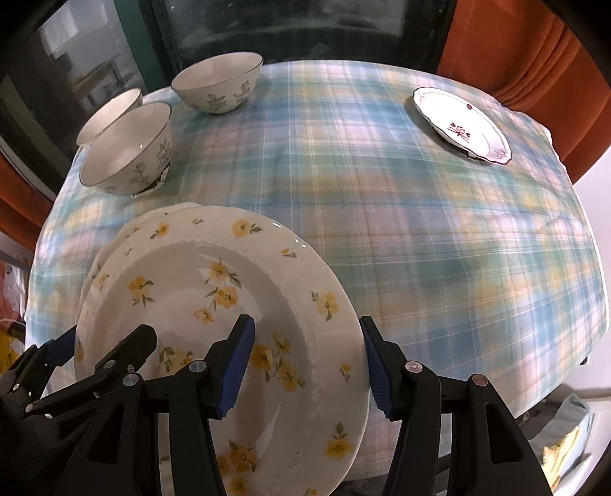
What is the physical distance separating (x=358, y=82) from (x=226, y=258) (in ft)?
1.222

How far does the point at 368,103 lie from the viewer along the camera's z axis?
0.280 meters

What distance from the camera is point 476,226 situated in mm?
210

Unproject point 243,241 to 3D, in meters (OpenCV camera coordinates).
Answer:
(-0.032, -0.011, 0.123)

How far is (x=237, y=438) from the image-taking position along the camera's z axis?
0.098m

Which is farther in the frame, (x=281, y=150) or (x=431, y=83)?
(x=431, y=83)

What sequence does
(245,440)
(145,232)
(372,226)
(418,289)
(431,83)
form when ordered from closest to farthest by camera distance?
(245,440) < (145,232) < (418,289) < (372,226) < (431,83)

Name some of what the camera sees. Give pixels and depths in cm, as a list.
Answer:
- red motif (462,124): 26.9 cm

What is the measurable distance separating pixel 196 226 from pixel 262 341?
0.254ft

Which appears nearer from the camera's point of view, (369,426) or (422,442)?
(422,442)

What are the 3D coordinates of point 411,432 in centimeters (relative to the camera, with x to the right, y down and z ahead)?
(2.9, 4.5, 4.5)

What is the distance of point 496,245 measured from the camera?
0.203 m

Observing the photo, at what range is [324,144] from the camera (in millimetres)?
244

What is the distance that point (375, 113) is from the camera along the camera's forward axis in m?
0.271

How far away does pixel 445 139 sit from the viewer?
10.18 inches

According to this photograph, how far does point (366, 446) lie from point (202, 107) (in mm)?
395

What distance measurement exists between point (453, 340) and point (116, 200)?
0.399 metres

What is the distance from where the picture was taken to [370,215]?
0.212 meters
